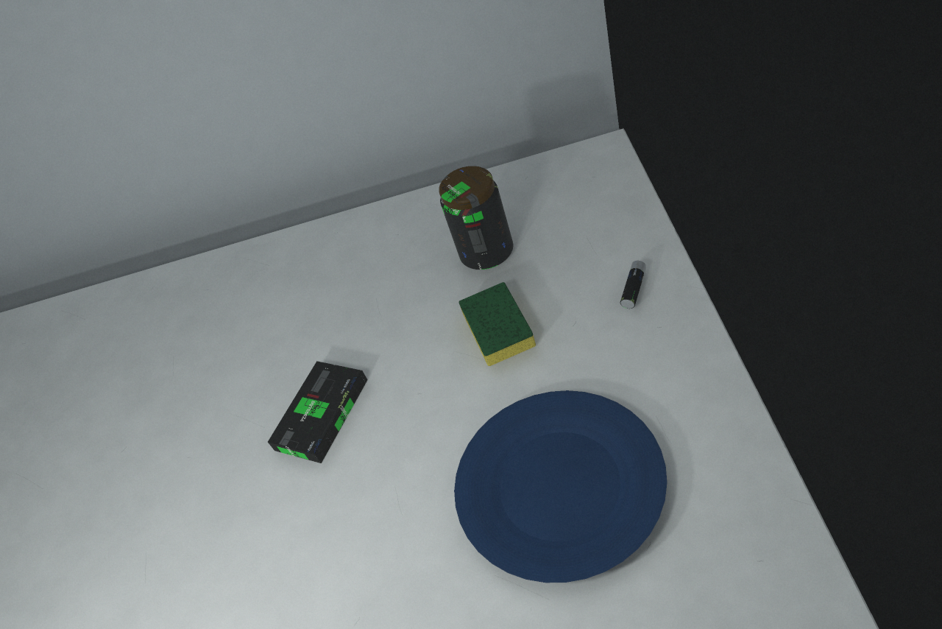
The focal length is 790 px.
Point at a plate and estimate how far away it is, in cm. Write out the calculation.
Position in the image: (560, 486)
Edge pixels: (455, 486), (666, 486)
Apparent span = 666 − 455 = 211 px
Real span ≈ 21.9 cm
Depth = focal length × real span / apparent span = 790 × 21.9 / 211 = 82.0 cm
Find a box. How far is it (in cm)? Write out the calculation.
Position in the image: (318, 412)
Edge pixels: (292, 455), (342, 366)
Apparent span = √((342 − 292)² + (455 − 366)²) = 102 px
Real span ≈ 12.6 cm
Depth = focal length × real span / apparent span = 790 × 12.6 / 102 = 97.6 cm
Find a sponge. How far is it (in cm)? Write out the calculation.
Position in the image: (497, 324)
Edge pixels: (473, 334), (520, 312)
Apparent span = √((520 − 473)² + (334 − 312)²) = 52 px
Real span ≈ 6.4 cm
Depth = focal length × real span / apparent span = 790 × 6.4 / 52 = 97.2 cm
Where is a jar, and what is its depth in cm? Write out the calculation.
Position in the image: (475, 217)
Edge pixels: (460, 168), (492, 266)
Apparent span = √((492 − 460)² + (266 − 168)²) = 103 px
Real span ≈ 13.6 cm
Depth = focal length × real span / apparent span = 790 × 13.6 / 103 = 104.3 cm
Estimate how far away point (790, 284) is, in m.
1.85
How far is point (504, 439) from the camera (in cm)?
87.3
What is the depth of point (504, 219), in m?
1.03
